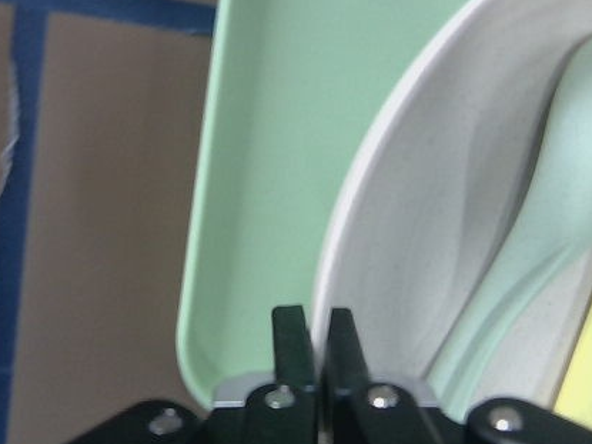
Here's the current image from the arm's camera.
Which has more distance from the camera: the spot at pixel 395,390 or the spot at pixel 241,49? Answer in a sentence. The spot at pixel 241,49 is the more distant one.
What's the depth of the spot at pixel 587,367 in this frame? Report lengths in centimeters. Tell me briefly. 20.7 cm.
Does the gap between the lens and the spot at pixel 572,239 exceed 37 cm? No.
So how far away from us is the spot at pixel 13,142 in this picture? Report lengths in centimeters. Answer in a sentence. It's roughly 19.4 cm from the lens.
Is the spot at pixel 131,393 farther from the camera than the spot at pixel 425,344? Yes.
